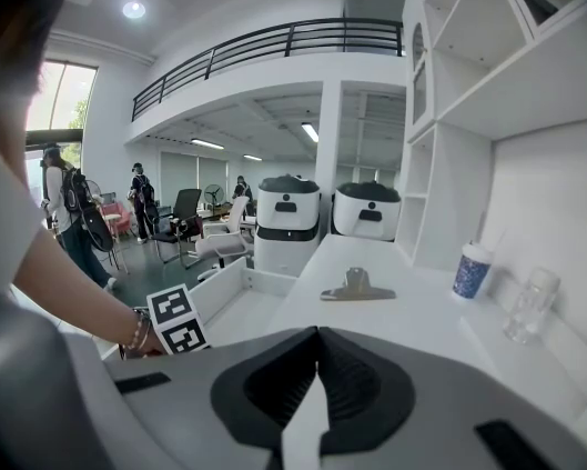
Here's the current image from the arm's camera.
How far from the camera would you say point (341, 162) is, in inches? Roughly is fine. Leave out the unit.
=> 158
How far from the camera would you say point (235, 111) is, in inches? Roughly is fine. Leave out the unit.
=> 117
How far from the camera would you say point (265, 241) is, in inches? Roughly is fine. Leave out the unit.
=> 56
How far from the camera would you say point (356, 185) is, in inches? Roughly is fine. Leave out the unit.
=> 46
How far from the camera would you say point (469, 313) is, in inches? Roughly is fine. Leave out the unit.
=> 9
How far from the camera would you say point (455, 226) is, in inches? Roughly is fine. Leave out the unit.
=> 16
